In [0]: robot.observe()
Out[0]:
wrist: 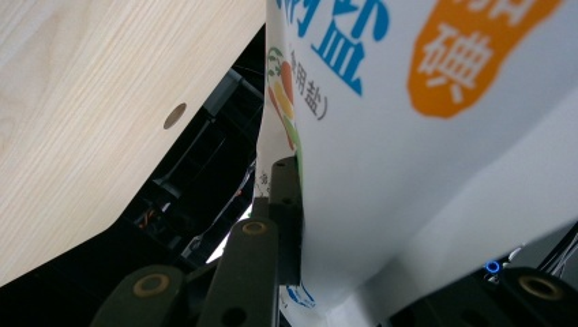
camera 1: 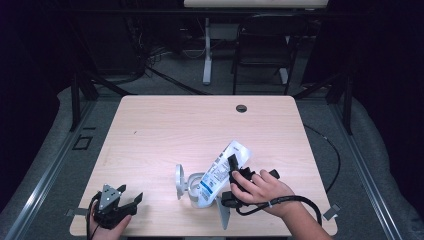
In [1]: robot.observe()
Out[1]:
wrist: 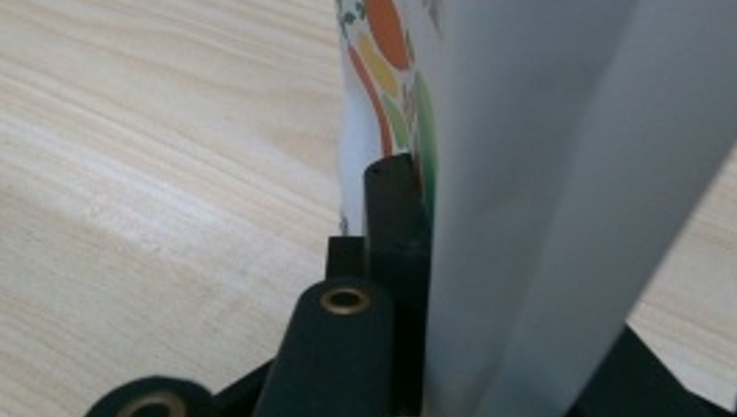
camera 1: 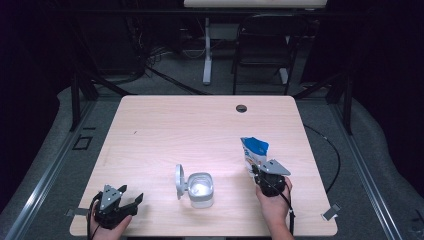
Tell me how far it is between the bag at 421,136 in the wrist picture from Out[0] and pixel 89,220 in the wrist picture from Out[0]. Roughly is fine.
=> About 50 centimetres, straight-line.
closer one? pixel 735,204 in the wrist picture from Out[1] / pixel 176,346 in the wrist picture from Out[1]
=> Closer: pixel 176,346 in the wrist picture from Out[1]
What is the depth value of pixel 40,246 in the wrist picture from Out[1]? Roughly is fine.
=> Close to 17 centimetres.
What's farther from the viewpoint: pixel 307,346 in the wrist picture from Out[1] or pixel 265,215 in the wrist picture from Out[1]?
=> Pixel 265,215 in the wrist picture from Out[1] is the farther one.
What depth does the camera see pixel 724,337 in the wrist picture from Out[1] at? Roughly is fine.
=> About 17 centimetres from the camera.
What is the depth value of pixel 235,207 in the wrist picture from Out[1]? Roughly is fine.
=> Depth: 18 centimetres.
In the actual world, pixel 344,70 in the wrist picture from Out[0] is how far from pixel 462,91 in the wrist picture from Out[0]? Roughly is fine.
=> About 2 centimetres apart.
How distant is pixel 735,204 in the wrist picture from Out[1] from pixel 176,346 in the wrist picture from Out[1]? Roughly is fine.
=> Best guess: 18 centimetres.
